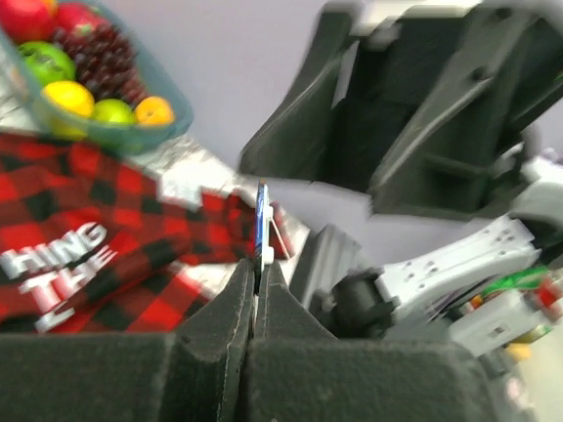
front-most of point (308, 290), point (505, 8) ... point (505, 8)
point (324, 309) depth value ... 24.1 inches
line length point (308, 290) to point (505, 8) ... 21.3 inches
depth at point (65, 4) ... 25.9 inches
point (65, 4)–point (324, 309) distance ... 26.7 inches
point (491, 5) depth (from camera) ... 6.8 inches
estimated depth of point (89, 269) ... 16.9 inches
